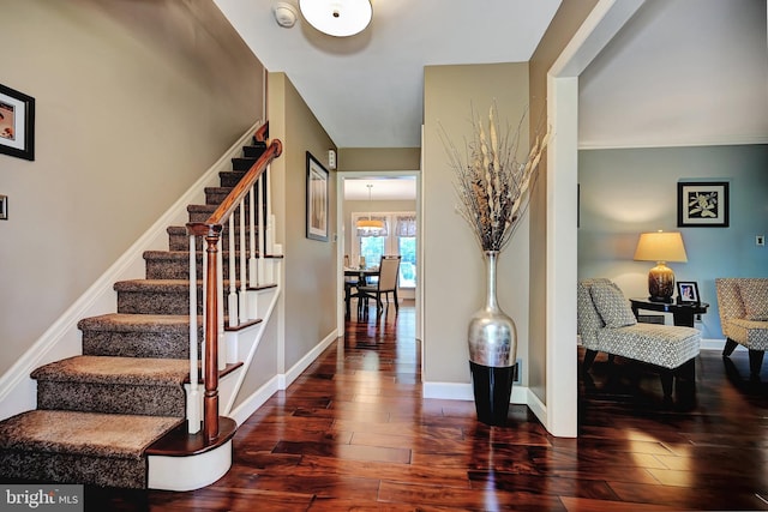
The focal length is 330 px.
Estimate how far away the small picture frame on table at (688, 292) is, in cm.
370.7
